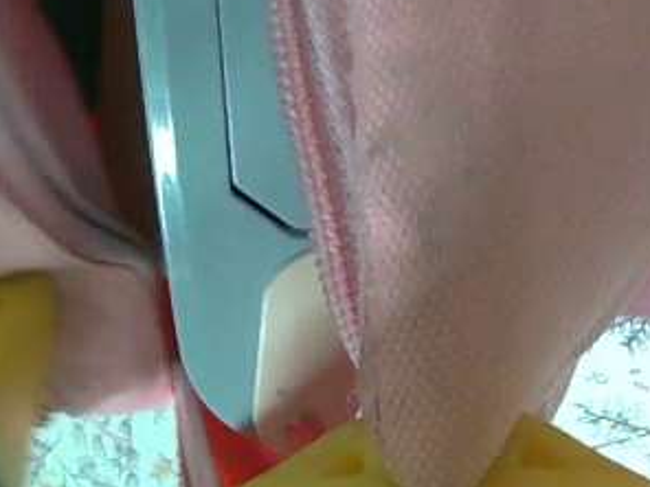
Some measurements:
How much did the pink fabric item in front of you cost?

I can't tell its price from what I see.

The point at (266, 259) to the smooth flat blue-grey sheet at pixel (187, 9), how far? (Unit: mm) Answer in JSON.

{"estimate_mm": 45}

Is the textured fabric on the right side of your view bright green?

No, it's pink

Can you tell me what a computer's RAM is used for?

RAM temporarily holds the data and programs a computer is actively using.

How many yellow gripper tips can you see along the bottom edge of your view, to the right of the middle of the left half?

Two

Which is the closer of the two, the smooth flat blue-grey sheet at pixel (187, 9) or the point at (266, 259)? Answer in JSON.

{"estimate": "smooth flat blue-grey sheet at pixel (187, 9)"}

